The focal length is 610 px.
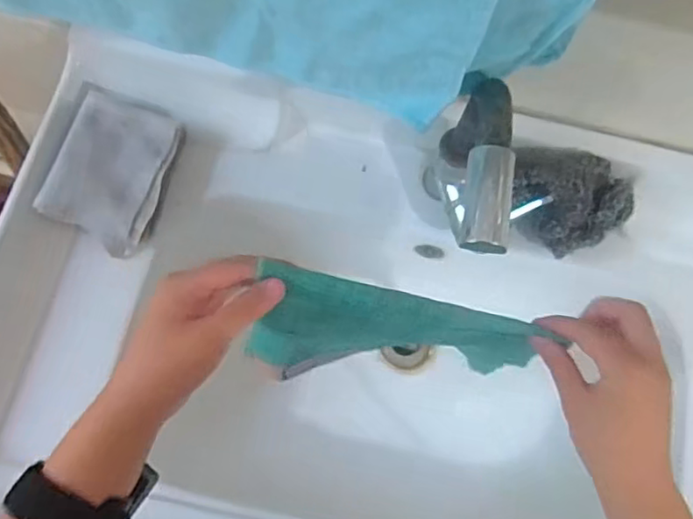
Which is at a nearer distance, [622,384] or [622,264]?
[622,384]

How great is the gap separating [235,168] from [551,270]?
1.124 ft

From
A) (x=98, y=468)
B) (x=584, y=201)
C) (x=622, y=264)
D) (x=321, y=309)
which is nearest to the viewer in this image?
(x=98, y=468)

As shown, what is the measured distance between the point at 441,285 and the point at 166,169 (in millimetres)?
310

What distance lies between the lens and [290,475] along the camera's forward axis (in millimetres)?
631

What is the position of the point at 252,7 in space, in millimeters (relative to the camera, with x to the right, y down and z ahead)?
(-60, -162, 392)

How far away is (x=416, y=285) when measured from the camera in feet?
2.19

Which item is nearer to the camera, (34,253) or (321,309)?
(321,309)

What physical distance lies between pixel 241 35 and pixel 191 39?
0.04 metres

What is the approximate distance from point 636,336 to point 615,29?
331 millimetres

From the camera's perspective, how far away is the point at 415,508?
0.62 m

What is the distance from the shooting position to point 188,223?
629mm

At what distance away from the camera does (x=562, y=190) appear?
21.50 inches

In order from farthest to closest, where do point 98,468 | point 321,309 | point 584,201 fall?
point 584,201, point 321,309, point 98,468

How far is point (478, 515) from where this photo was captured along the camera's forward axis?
60.7 centimetres

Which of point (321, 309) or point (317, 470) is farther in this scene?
point (317, 470)

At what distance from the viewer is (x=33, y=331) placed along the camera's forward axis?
1.904 ft

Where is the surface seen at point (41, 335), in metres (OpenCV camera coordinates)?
(-0.279, 0.069, 0.581)

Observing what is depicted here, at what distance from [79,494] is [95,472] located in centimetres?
1.3

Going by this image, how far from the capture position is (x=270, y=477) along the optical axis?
2.049 ft

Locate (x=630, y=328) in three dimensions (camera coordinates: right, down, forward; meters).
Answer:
(0.183, 0.044, 0.387)

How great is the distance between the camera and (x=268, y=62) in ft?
1.44

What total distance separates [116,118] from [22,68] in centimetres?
82.5
